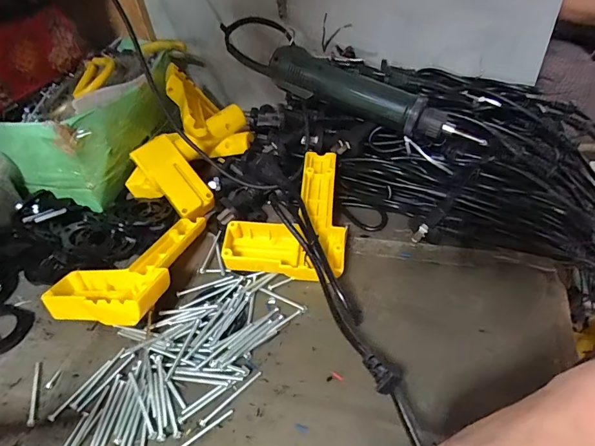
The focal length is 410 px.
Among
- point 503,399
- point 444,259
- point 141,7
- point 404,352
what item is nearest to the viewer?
point 503,399

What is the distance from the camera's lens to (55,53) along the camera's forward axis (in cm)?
55.4

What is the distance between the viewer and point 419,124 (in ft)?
1.404

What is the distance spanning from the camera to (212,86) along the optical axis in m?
0.661

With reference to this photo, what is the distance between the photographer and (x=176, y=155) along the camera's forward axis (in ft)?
1.564

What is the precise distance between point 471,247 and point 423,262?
0.163 ft

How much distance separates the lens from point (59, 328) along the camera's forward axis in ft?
1.266

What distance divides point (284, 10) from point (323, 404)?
0.472 m

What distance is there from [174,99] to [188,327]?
0.313 meters

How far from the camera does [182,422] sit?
306 mm

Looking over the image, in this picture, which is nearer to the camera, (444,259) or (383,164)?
(444,259)

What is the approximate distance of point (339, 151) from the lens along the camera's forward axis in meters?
0.460

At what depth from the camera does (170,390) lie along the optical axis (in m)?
0.324

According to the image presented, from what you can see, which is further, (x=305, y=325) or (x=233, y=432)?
(x=305, y=325)

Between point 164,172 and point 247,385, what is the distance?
26.3 cm

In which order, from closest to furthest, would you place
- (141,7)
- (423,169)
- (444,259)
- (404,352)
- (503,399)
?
1. (503,399)
2. (404,352)
3. (444,259)
4. (423,169)
5. (141,7)

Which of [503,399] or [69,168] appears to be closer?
[503,399]

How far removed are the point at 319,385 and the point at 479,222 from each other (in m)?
0.231

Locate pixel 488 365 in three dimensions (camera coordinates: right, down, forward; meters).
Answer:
(0.148, 0.110, 0.317)

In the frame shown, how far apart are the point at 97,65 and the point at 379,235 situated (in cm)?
42.2

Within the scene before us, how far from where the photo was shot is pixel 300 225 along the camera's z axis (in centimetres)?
39.0

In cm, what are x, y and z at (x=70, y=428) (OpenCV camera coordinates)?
(-17.3, 15.6, 31.1)

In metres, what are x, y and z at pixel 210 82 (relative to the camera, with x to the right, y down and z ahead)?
(-0.139, -0.227, 0.657)
